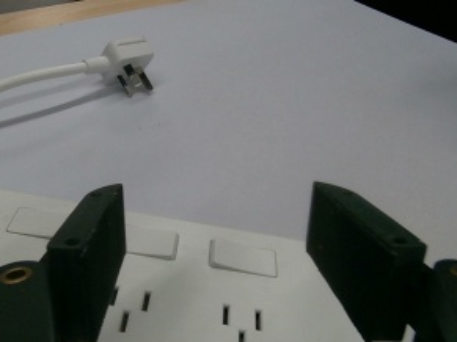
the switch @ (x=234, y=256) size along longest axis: 30 mm
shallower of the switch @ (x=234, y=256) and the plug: the switch
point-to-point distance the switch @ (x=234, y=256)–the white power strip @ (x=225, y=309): 24 mm
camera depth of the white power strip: 134 mm
